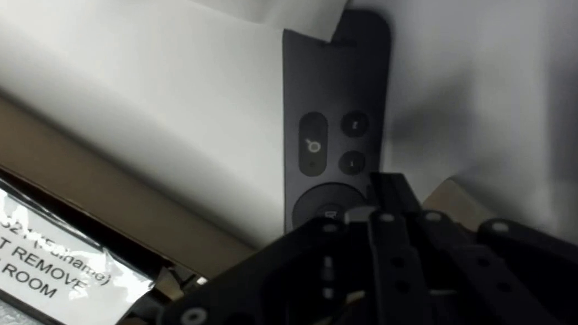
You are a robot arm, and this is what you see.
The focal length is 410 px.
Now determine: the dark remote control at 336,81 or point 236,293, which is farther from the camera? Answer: The dark remote control at 336,81
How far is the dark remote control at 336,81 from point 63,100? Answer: 12 centimeters
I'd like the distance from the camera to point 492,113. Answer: 19 centimeters
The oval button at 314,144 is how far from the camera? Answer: 19 centimeters
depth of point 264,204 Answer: 21 centimeters
